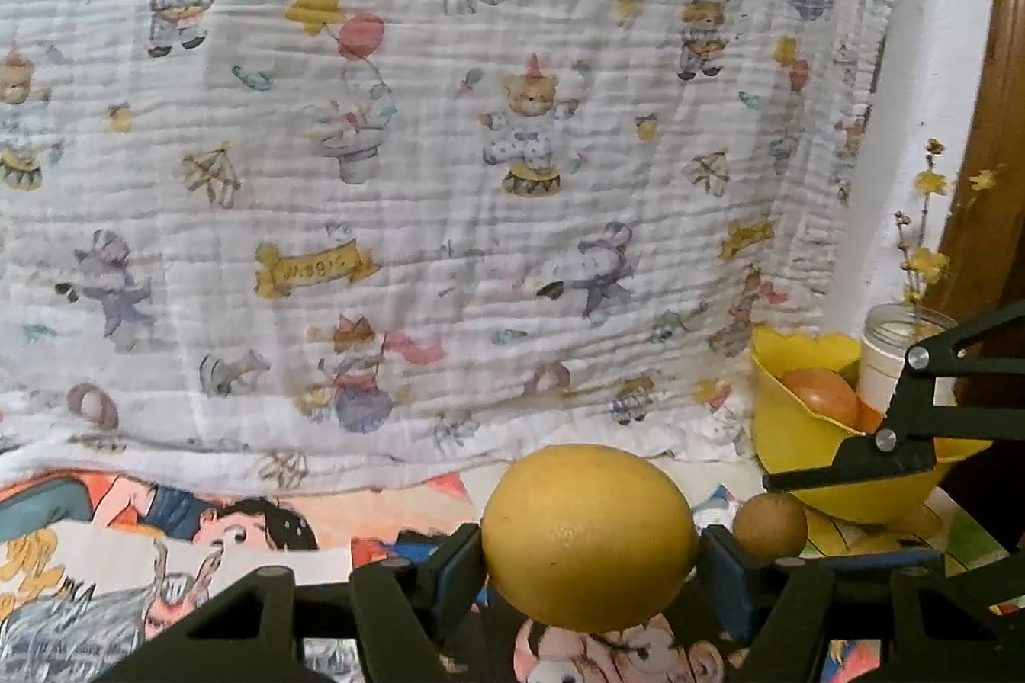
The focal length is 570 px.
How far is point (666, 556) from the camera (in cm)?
14.1
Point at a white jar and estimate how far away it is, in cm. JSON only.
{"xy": [893, 351], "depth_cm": 36.3}
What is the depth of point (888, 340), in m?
0.371
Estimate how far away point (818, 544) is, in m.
0.397
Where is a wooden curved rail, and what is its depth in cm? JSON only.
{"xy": [1023, 99], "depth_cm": 34.3}
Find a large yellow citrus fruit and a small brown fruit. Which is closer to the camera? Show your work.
Large yellow citrus fruit: at (588, 539), depth ≈ 13.5 cm
Small brown fruit: at (771, 524), depth ≈ 18.2 cm
Compare the depths: 13.5 < 18.2
Answer: large yellow citrus fruit
